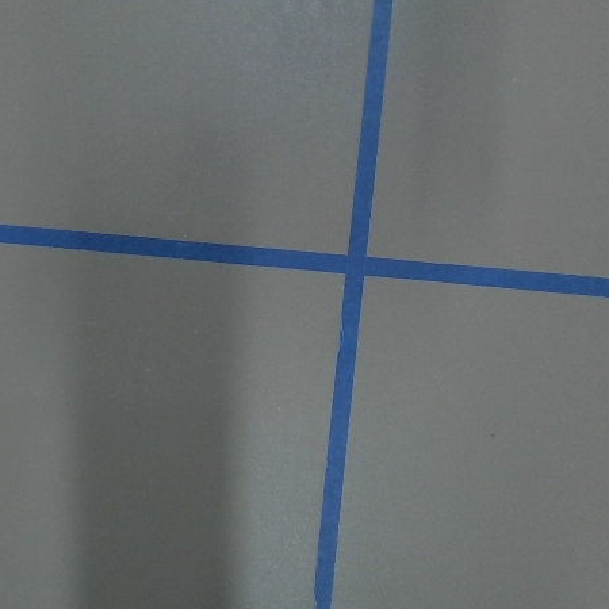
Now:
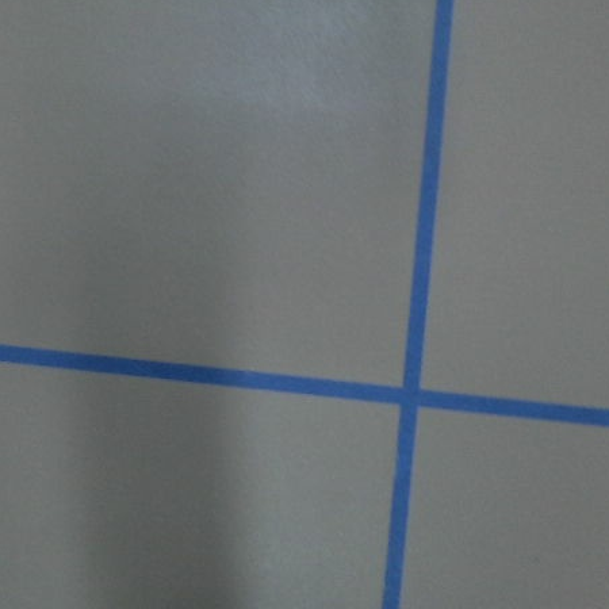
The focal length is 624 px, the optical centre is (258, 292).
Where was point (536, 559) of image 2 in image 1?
[498, 443]
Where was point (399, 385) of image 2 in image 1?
[345, 253]
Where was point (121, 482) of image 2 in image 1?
[49, 362]
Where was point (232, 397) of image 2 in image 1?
[164, 270]
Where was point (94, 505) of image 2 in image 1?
[21, 387]
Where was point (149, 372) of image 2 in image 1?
[75, 245]
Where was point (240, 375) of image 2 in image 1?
[173, 246]
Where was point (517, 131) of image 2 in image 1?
out of view
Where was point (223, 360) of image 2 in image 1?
[155, 230]
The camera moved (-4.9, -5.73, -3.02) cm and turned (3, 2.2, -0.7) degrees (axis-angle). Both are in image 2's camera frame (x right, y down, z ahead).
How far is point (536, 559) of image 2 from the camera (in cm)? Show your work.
Same point in image 1: (498, 443)
Lens distortion: small
Corrected for the turn = (498, 443) rotated by (-3, -2.2, 0.7) degrees = (472, 478)
Shift in y = 478 − 559 = -81 px
Pixels from centre = 478 − 292 = 186 px
Depth = (focal length × move down − pixels from centre × move ahead) ÷ shift = (624 × (-5.73) − 186 × (-3.02)) ÷ (-81) = (-3575.52 − (-561.72)) ÷ (-81) = -3013.8 ÷ (-81) = 37.2 cm
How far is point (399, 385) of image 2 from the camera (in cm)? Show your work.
Same point in image 1: (345, 253)
Lens distortion: small
Corrected for the turn = (345, 253) rotated by (-3, -2.2, 0.7) degrees = (321, 287)
Shift in y = 287 − 385 = -98 px
Pixels from centre = 287 − 292 = -5 px
Depth = (focal length × move down − pixels from centre × move ahead) ÷ shift = (624 × (-5.73) − (-5) × (-3.02)) ÷ (-98) = (-3575.52 − 15.1) ÷ (-98) = -3590.62 ÷ (-98) = 36.6 cm
